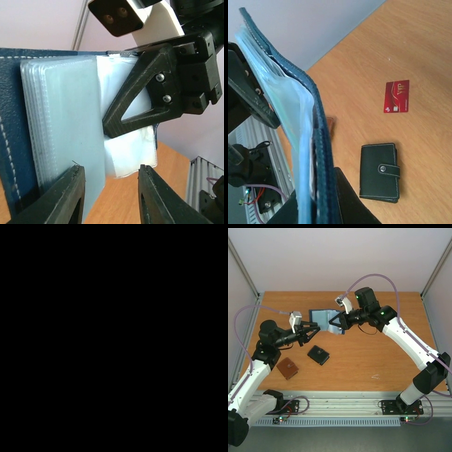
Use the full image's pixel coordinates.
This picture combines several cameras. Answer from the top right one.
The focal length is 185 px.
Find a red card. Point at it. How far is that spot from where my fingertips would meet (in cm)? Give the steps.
Where the fingertips would meet: pixel (324, 175), depth ≈ 9.5 cm
Red card: pixel (396, 96), depth ≈ 42.8 cm
Forward = object depth - fingertip depth = 42.8 - 9.5 = 33.3 cm
Right of the fingertips ≈ 17.1 cm
Down from the fingertips ≈ -6.6 cm
Straight-line distance = √(forward² + right² + down²) = √(33.3² + 17.1² + (-6.6)²) = 38.0 cm
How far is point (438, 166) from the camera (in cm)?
32.6
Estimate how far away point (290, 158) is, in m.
0.52
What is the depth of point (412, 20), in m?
0.50
